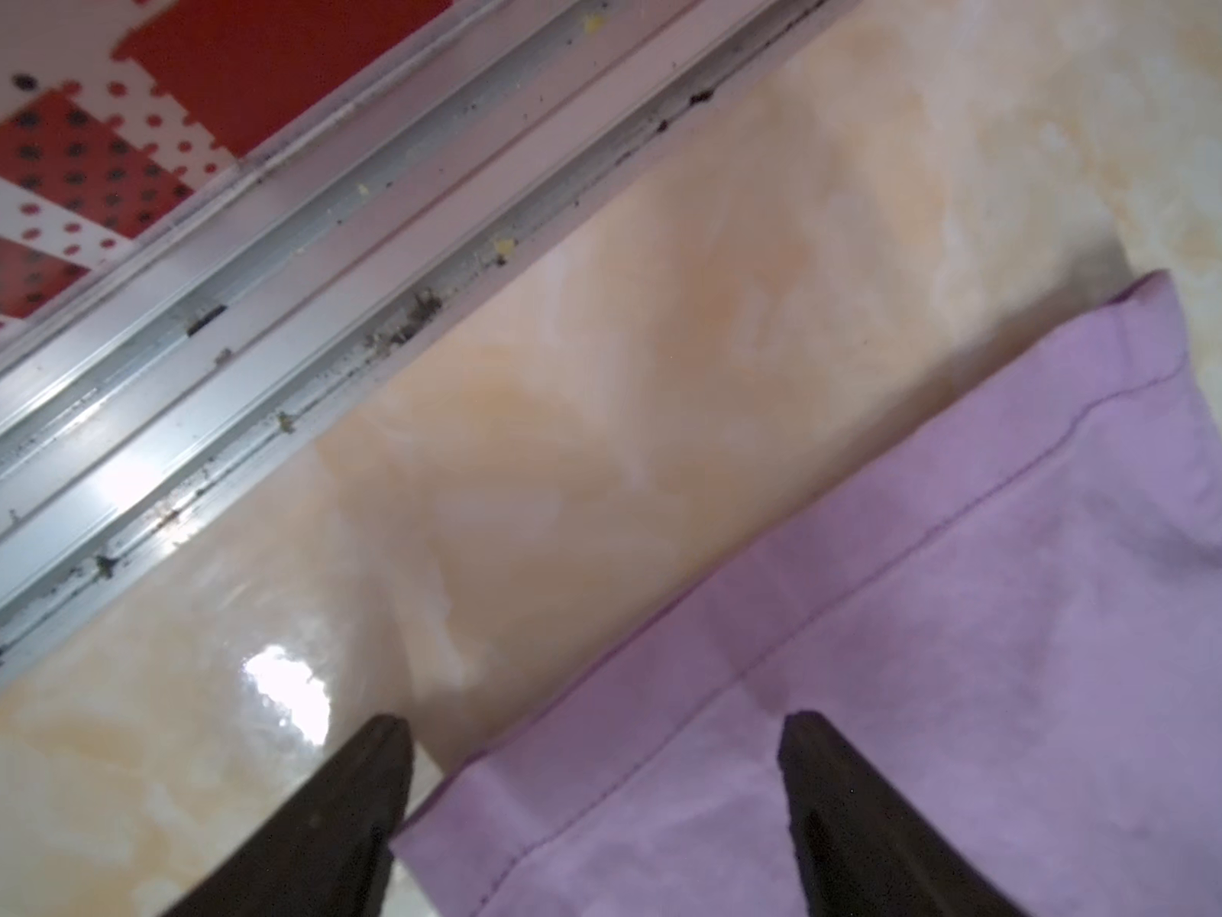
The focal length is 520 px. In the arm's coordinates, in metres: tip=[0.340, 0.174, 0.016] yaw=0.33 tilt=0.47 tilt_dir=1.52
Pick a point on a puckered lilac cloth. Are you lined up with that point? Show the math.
Puckered lilac cloth: pixel (1018, 606)
Where the gripper would land: (589, 743)
Gap right in the picture ≈ 0.088 m
Gap up in the picture ≈ 0.020 m
Picture right, in the arm's axes = (cos(yaw), sin(yaw)) = (cos(0.33), sin(0.33)) = (0.946, 0.324)
Picture up, in the arm's axes = (-sin(yaw), cos(yaw)) = (-0.324, 0.946)
Move = gap right × picture right + gap up × picture up = 0.088 × (0.946, 0.324) + 0.020 × (-0.324, 0.946) = (0.077, 0.047) m
Target = tip + move = (0.340, 0.174) + (0.077, 0.047) = (0.417, 0.221) m
Length of the move = √(0.077² + 0.047²) = 0.090 m
Lined up (within 0.02 m)? 0.090 ≥ 0.02, so no
